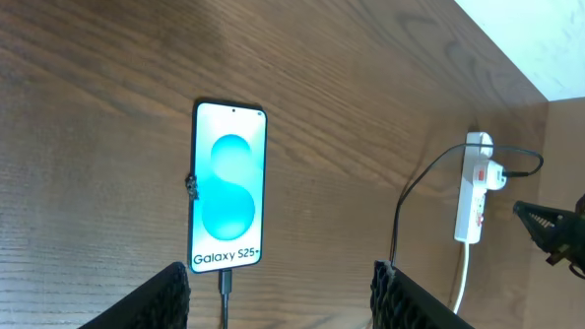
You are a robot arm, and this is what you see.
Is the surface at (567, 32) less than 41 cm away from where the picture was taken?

No

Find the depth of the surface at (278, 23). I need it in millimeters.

344 mm

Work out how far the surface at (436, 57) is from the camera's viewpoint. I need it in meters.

0.538 m

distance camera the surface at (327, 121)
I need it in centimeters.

39.1 cm

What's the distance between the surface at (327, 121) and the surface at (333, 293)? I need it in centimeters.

21.6 cm

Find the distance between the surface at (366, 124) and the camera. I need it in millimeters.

435 mm

